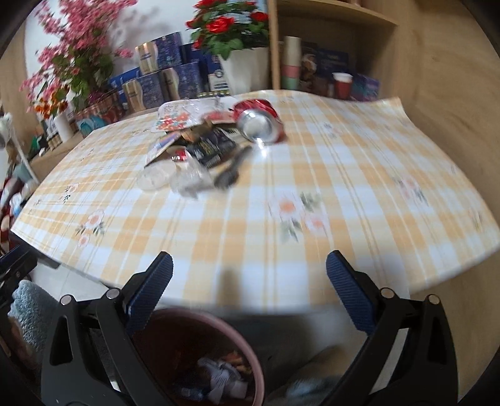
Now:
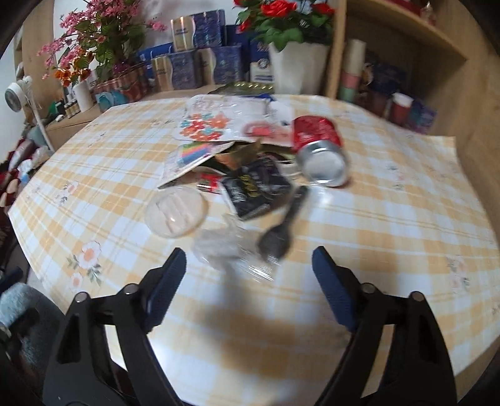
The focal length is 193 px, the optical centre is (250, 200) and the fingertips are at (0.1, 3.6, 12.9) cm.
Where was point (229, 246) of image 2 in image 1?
[193, 178]
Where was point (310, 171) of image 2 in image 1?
[248, 133]
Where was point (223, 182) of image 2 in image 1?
[188, 149]
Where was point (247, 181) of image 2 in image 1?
[204, 145]
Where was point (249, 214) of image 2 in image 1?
[207, 164]
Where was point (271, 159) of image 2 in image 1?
[221, 131]
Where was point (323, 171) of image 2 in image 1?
[257, 131]
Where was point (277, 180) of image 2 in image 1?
[225, 142]
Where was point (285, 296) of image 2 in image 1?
[236, 207]
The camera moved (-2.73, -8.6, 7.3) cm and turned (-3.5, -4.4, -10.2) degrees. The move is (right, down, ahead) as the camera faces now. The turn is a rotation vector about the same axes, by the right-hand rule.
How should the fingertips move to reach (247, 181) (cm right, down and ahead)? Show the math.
Same point in image 1: (204, 145)
Lens distortion: too large to triangulate
Depth by eye ≈ 19.4 cm
Right of the camera = (x - centre x) · depth / focal length = (247 - 250) · 19.4 / 193 = -0.3 cm
Down from the camera = (y - centre y) · depth / focal length = (181 - 200) · 19.4 / 193 = -1.9 cm
From the fingertips = (right, down, depth) - fingertips = (-0.3, -1.9, 19.4) - (0.1, 3.6, 12.9) = (-0.4, -5.5, 6.5) cm
Is that point where the fingertips would close? no
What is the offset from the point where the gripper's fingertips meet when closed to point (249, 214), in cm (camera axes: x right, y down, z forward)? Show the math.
Same point in image 1: (207, 164)
Lens distortion: small
Without the rotation = (207, 164) rotated by (3.5, 4.4, 10.2) degrees = (230, 146)
Shift in y = 146 - 214 = -68 px
Pixels from centre = 146 - 200 = -54 px
Depth = (focal length · move down - pixels from centre · move ahead) / shift = (193 · (-8.6) - (-54) · 7.3) / (-68) = (-1659.8 - (-394.2)) / (-68) = -1265.6 / (-68) = 18.6 cm
Right of the camera = (x - centre x) · depth / focal length = (249 - 250) · 18.6 / 193 = -0.1 cm
Down from the camera = (y - centre y) · depth / focal length = (214 - 200) · 18.6 / 193 = 1.3 cm
From the fingertips = (right, down, depth) - fingertips = (-0.1, 1.3, 18.6) - (0.1, 3.6, 12.9) = (-0.2, -2.3, 5.7) cm
Is that point where the fingertips would close? no
